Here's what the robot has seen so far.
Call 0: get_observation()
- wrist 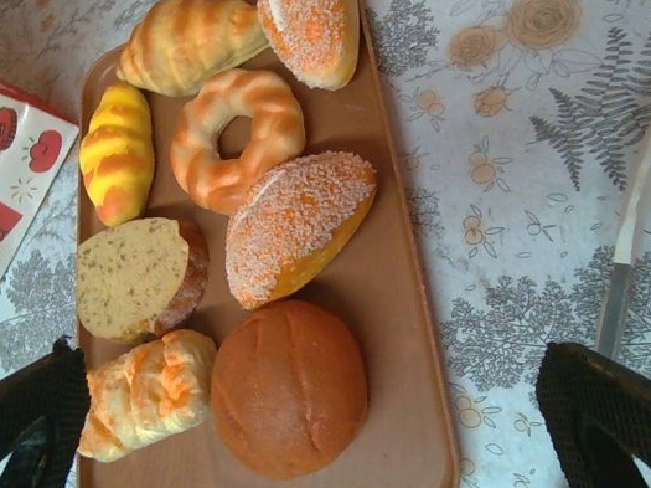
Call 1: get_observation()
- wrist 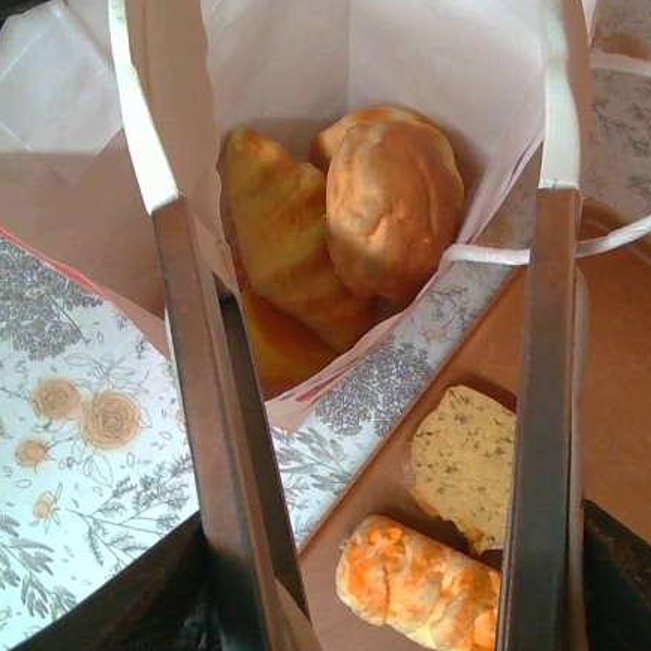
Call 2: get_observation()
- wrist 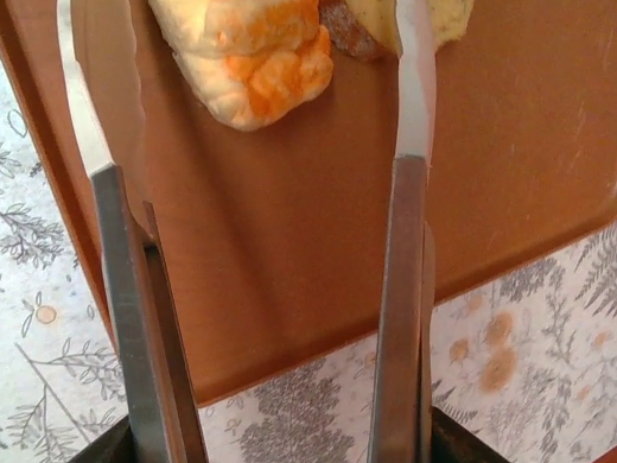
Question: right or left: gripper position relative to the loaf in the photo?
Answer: Left.

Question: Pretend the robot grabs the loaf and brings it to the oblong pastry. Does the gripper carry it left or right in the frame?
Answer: Left.

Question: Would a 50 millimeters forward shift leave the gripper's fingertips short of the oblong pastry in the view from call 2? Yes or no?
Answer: Yes.

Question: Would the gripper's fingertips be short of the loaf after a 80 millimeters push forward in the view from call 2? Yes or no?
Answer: Yes.

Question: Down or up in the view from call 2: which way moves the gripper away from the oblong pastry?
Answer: Down.

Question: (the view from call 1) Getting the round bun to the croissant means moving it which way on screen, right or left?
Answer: Left.

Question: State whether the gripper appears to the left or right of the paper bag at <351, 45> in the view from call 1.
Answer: Right.

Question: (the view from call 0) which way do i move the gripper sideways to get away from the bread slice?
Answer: Right.

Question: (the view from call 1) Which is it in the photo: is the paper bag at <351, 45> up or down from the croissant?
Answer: Up.

